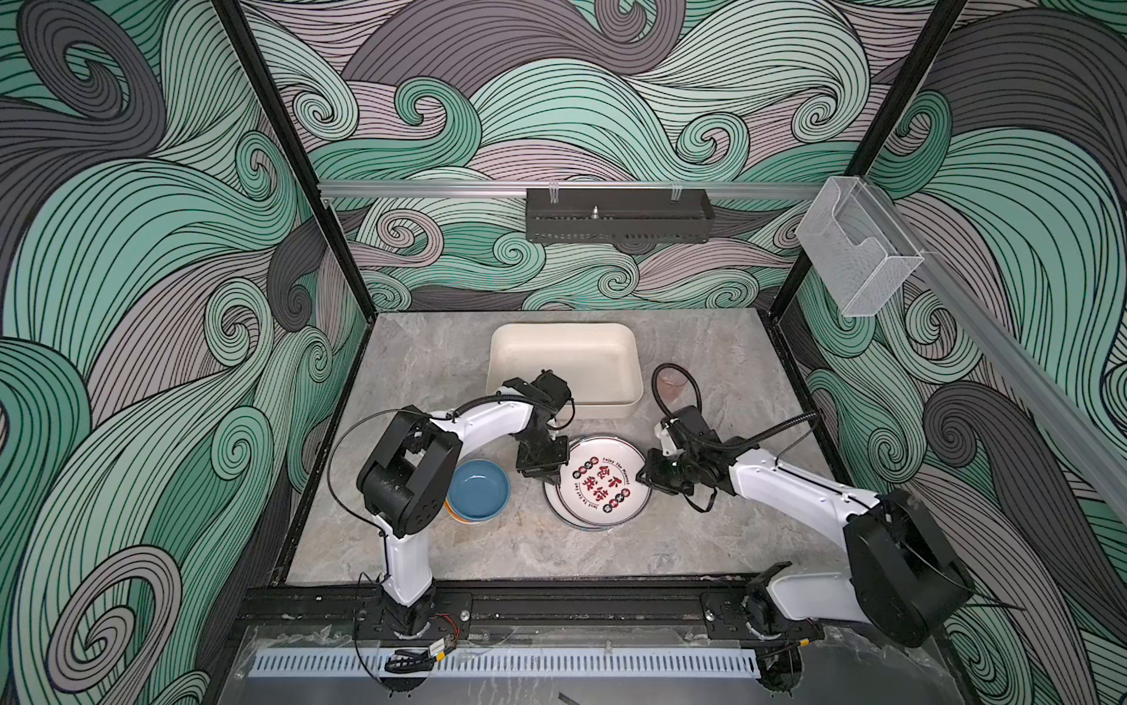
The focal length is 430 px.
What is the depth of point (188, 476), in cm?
66.2
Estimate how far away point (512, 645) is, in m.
0.722
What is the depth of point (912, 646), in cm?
42.0
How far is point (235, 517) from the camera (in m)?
0.755
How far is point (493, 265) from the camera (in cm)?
117.9
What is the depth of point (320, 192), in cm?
97.2
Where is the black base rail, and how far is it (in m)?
(276, 608), 0.762 m
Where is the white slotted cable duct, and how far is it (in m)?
(592, 661), 0.710 m
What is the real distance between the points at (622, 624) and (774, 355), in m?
0.780
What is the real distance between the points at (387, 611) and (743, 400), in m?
0.877
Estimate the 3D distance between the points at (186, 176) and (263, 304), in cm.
25.0
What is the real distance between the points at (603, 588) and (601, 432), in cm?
32.7
